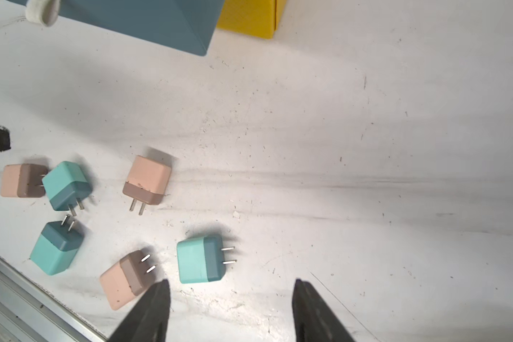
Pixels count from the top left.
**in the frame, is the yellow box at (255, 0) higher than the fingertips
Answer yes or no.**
Yes.

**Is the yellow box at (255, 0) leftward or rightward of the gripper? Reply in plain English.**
Relative to the gripper, the yellow box at (255, 0) is on the right.

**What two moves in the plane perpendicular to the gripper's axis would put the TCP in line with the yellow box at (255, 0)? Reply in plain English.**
The alignment correction needed for the yellow box at (255, 0) in gripper coordinates is 0.022 m right and 0.111 m up.

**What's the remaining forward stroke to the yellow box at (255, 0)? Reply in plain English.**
Projected onto the approach axis, the distance from the fingertips to the yellow box at (255, 0) comes to 0.227 m.

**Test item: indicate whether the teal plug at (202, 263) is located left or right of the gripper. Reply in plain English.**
In this image, the teal plug at (202, 263) sits on the gripper's left.

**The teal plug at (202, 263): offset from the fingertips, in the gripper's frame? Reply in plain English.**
The hand-frame displacement from the fingertips to the teal plug at (202, 263) is 0.032 m left, 0.114 m down and 0.115 m forward.

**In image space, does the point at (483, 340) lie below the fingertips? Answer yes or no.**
Yes.

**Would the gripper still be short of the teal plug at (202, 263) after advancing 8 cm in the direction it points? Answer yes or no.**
yes

